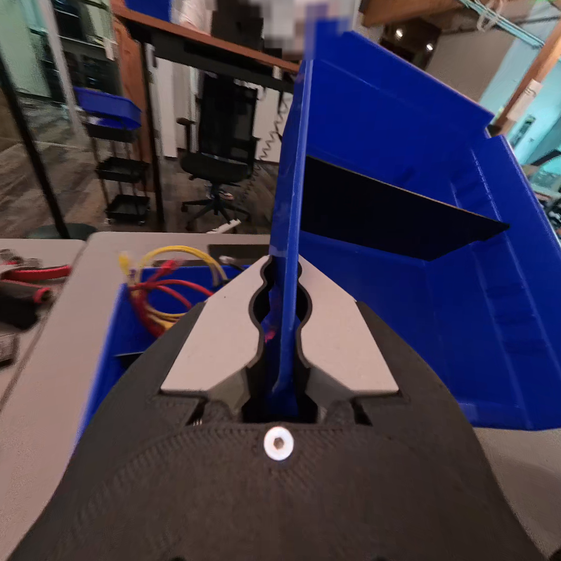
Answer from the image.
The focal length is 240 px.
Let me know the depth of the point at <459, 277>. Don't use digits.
Twenty-three centimetres

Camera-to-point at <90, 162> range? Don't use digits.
Two hundred eighty-one centimetres

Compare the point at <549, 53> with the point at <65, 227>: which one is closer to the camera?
The point at <65, 227>

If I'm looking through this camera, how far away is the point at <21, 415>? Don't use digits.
Twenty-eight centimetres

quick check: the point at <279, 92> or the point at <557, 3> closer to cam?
The point at <279, 92>

